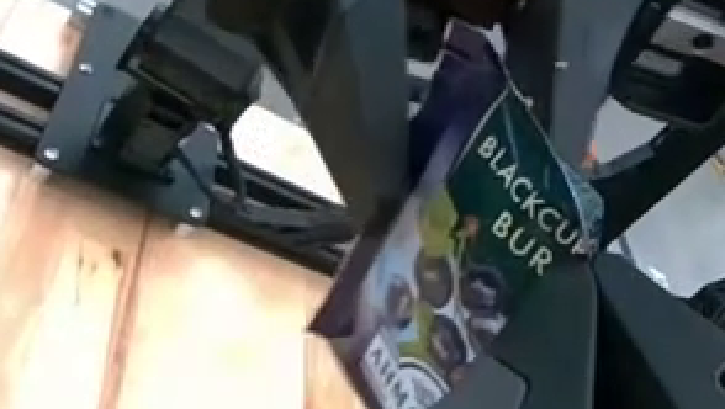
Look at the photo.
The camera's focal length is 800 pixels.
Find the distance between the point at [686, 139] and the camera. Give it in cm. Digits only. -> 62.8
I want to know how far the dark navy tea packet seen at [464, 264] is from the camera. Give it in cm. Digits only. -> 11.1
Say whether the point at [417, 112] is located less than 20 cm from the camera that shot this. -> yes
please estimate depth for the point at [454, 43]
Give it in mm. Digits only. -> 125
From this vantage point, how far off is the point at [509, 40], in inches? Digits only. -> 7.4
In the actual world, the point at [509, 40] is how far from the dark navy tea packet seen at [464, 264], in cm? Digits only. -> 9.2
